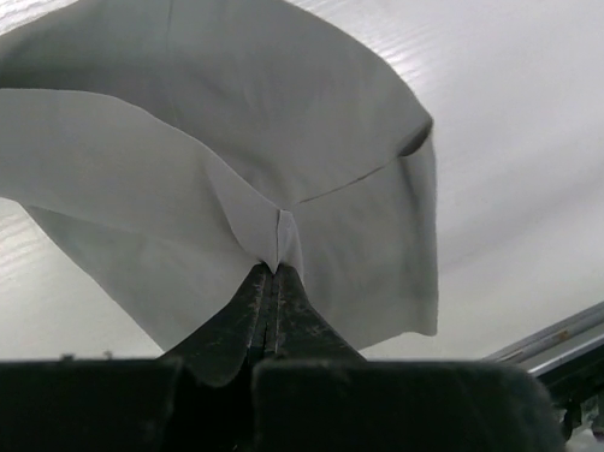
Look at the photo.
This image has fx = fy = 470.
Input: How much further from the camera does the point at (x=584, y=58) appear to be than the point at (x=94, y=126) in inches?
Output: 2.5
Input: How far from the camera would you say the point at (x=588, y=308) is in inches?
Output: 13.1
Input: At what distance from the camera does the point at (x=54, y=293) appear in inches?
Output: 8.7
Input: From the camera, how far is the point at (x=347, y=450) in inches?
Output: 1.2
